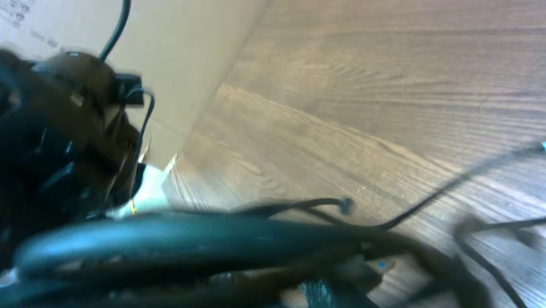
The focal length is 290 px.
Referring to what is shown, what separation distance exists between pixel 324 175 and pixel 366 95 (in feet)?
0.56

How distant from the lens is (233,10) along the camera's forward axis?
99.6cm

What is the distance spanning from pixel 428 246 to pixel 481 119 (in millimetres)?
184

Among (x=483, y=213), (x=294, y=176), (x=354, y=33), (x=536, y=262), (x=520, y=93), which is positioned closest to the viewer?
(x=536, y=262)

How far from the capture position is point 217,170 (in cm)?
80.6

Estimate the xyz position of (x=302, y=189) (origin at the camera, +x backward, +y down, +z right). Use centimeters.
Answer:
(-56.0, 6.7, 5.6)

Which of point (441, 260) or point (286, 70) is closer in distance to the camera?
point (441, 260)

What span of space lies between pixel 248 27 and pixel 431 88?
75.9 cm

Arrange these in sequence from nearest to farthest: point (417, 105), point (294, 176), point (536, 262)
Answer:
point (536, 262), point (417, 105), point (294, 176)

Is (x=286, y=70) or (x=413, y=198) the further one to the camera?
(x=286, y=70)

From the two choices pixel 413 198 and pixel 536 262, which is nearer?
pixel 536 262

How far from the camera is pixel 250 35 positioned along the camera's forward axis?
41.35 inches

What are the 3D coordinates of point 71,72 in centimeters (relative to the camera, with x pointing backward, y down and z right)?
(-16.7, -4.8, -11.8)

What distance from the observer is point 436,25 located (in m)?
0.51

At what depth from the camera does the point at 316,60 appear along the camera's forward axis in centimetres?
70.5

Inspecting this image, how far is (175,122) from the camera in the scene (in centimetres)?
100.3

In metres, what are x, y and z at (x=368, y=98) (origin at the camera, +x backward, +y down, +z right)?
(-0.542, -0.104, 0.177)

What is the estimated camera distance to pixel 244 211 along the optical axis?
65.2 cm

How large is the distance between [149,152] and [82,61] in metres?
0.86

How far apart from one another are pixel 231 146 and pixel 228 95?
0.23 meters

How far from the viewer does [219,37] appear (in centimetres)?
99.7

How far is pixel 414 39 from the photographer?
20.73 inches

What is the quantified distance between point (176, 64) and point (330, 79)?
0.56 m
